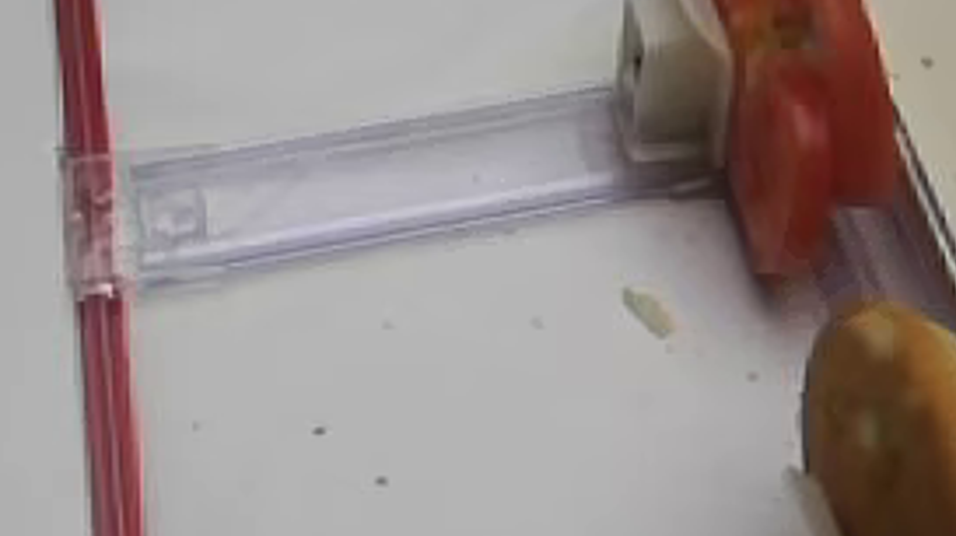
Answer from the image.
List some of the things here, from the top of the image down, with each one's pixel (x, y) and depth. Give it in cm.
- red tomato slice: [779, 162], 35.3 cm
- clear plastic strip: [155, 222], 40.6 cm

